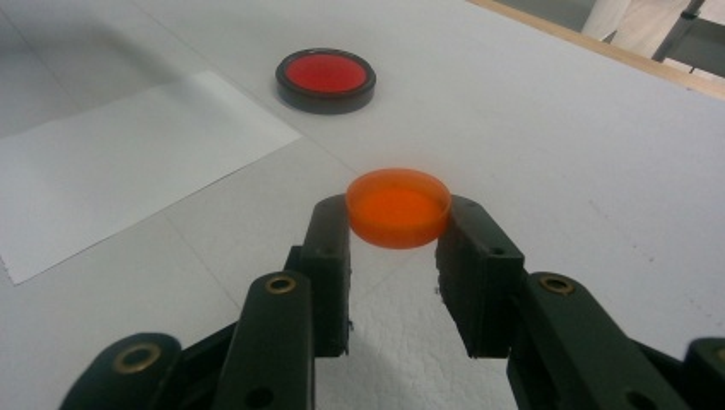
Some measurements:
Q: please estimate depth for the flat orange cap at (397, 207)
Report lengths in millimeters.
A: Around 89 mm
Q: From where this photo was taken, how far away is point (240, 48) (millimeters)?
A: Around 295 mm
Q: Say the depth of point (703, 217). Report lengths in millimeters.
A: Around 208 mm
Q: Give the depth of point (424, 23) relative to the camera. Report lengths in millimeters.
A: Around 364 mm
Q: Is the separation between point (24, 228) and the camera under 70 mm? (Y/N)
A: N
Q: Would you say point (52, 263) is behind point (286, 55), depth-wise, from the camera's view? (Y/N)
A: N
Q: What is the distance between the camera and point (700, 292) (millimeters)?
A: Around 173 mm
